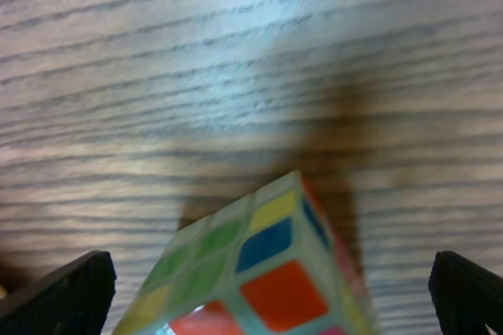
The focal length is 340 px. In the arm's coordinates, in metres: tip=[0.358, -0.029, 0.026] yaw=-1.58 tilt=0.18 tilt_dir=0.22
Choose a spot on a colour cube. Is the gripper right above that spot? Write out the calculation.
Colour cube: pixel (255, 274)
Spot straight below the gripper: (266, 270)
Offset right in the picture: about -0.001 m
Offset up in the picture: about 0.013 m
Picture right, in the arm's axes = (cos(yaw), sin(yaw)) = (cos(-1.58), sin(-1.58)) = (-0.009, -1.000)
Picture up, in the arm's axes = (-sin(yaw), cos(yaw)) = (1.000, -0.009)
Move = offset right * picture right + offset up * picture up = -0.001 * (-0.009, -1.000) + 0.013 * (1.000, -0.009) = (0.013, 0.001) m
Target = tip + move = (0.358, -0.029) + (0.013, 0.001) = (0.371, -0.028) m
Distance to move = sqrt(0.013^2 + 0.001^2) = 0.013 m
Lined up (within 0.02 m)? 0.013 < 0.02, so yes
